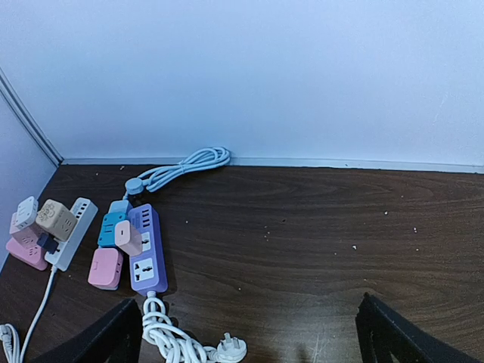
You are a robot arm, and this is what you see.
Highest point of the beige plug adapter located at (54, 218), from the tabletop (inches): 3.7
